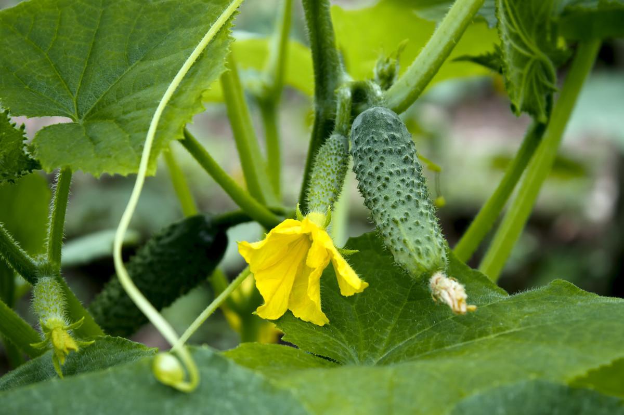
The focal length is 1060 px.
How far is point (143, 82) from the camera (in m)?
0.43
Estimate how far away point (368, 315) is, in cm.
44.1
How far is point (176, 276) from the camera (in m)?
0.54
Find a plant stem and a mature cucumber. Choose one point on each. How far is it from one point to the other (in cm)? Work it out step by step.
Plant stem: at (539, 163), depth ≈ 56.0 cm
Mature cucumber: at (396, 191), depth ≈ 42.2 cm
Gap in the image plane ≈ 8.8 cm
Depth gap = 56.0 - 42.2 = 13.8 cm
Total distance = sqrt(gap in the image plane^2 + depth gap^2) = sqrt(8.8^2 + 13.8^2) = 16.4 cm
